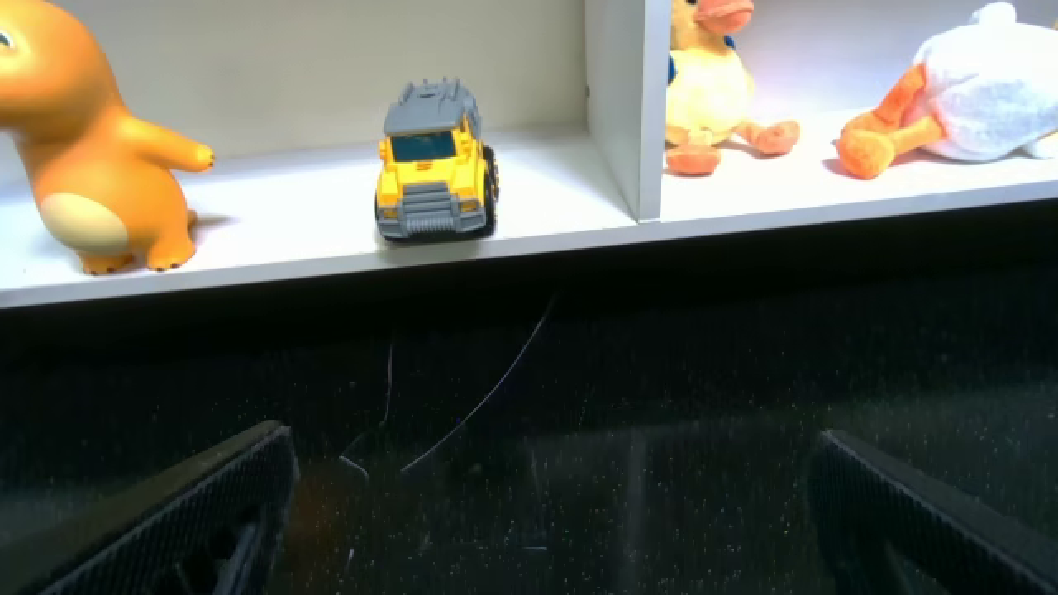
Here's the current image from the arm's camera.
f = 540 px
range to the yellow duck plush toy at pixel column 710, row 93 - 33.3 cm.
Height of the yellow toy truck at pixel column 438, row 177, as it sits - 7.5 cm.
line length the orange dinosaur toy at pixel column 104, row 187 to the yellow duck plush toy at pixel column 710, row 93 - 34.5 cm.
